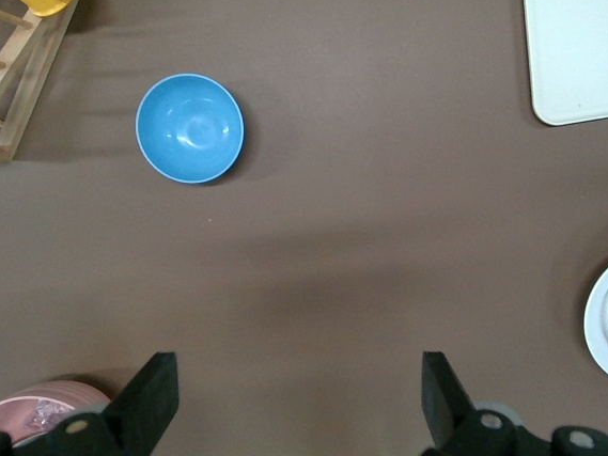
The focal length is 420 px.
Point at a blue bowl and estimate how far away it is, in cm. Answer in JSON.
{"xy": [189, 120], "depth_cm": 55.2}
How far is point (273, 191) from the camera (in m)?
0.574
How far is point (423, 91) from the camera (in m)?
0.554
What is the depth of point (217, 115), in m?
0.549
